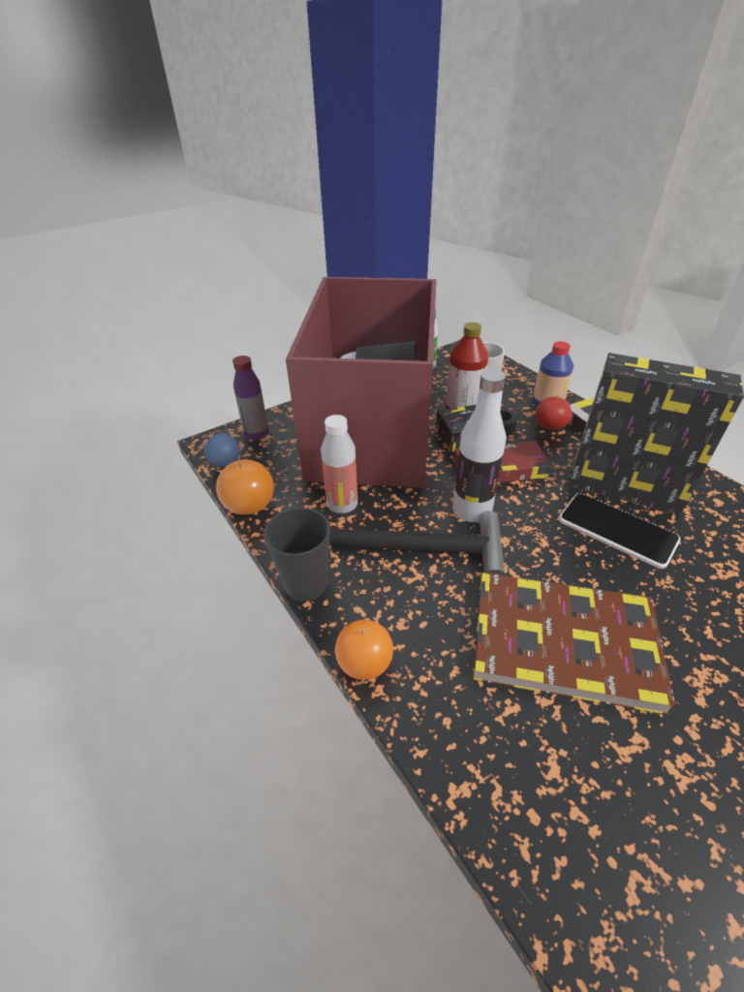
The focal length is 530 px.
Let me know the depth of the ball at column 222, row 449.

85.6cm

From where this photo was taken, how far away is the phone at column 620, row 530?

76.0cm

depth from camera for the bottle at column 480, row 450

69.9cm

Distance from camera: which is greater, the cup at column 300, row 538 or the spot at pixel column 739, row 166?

The spot at pixel column 739, row 166

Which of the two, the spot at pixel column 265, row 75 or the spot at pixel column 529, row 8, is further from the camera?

The spot at pixel column 265, row 75

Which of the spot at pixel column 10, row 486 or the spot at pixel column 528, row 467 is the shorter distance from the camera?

The spot at pixel column 528, row 467

